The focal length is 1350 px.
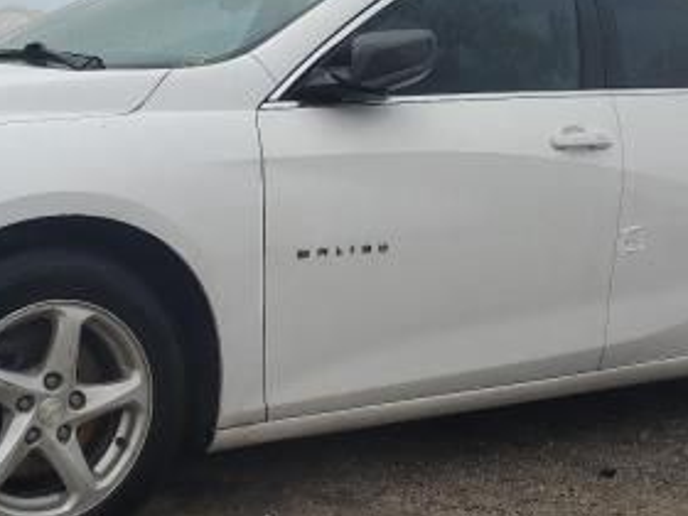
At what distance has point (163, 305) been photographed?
10.6 feet

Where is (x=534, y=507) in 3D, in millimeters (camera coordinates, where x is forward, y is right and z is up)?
(3838, 527, -698)

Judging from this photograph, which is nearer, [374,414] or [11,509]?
[11,509]

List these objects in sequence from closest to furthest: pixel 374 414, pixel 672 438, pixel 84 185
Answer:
pixel 84 185 < pixel 374 414 < pixel 672 438

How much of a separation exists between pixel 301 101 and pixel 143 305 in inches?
28.2

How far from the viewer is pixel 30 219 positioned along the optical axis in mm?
2918

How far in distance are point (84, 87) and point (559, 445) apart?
210cm

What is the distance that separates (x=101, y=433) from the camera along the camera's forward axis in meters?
3.18

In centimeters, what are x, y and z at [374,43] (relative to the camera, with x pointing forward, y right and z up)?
(337, 7, 53)

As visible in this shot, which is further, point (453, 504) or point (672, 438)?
point (672, 438)

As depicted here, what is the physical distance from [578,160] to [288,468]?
1231 millimetres

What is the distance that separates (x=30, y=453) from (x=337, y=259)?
932mm

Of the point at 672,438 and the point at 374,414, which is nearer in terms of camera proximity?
the point at 374,414

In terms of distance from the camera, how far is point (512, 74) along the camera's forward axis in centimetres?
400

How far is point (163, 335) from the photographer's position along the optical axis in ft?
10.3

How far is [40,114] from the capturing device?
3061mm

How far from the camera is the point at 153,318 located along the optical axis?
10.2 feet

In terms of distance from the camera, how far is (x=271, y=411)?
341 cm

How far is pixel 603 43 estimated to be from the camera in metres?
4.27

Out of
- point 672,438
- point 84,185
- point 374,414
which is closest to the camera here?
point 84,185

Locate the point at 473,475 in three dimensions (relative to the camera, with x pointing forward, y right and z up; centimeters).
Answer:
(407, 38, -65)

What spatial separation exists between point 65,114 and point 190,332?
24.1 inches

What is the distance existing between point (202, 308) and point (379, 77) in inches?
28.7
